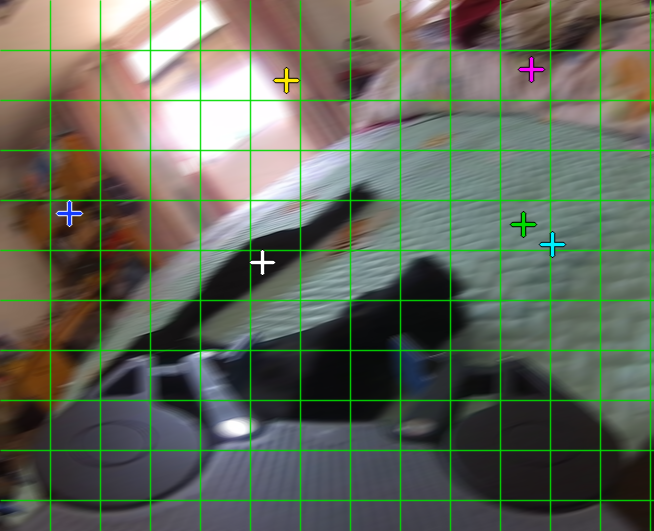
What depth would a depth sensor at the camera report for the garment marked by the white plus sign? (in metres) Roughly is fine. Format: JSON {"result_m": 0.5}
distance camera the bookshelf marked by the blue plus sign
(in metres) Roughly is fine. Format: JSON {"result_m": 1.9}
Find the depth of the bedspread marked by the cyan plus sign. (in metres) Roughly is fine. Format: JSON {"result_m": 0.2}
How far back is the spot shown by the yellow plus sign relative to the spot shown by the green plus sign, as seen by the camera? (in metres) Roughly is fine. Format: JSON {"result_m": 1.9}
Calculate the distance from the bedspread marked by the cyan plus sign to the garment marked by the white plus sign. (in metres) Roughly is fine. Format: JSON {"result_m": 0.4}
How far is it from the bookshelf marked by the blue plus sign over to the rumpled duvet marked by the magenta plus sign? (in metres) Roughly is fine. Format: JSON {"result_m": 3.0}
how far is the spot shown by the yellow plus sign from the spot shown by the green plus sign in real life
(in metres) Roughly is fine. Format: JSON {"result_m": 2.5}
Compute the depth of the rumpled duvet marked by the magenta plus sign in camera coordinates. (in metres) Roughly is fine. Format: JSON {"result_m": 0.3}
